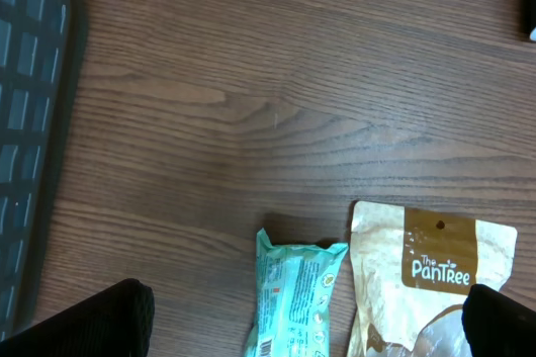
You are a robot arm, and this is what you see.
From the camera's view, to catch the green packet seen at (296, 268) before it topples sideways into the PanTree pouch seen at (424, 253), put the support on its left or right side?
right

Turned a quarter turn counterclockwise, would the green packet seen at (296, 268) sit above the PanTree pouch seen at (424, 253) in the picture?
no

